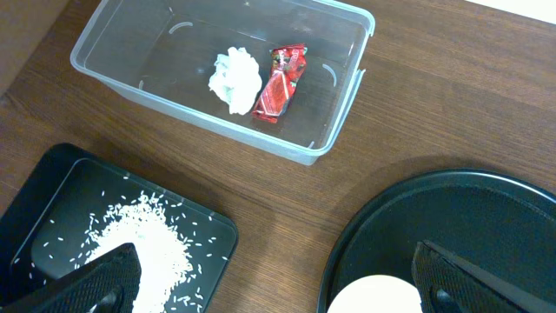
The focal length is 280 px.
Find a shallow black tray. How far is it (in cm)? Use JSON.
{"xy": [478, 211], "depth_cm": 35.1}
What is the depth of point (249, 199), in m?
0.369
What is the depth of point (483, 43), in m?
0.423
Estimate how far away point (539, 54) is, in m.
0.414
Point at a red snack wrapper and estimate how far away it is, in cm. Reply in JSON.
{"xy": [288, 56], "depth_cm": 39.4}
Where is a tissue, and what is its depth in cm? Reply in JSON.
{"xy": [236, 82], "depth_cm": 37.3}
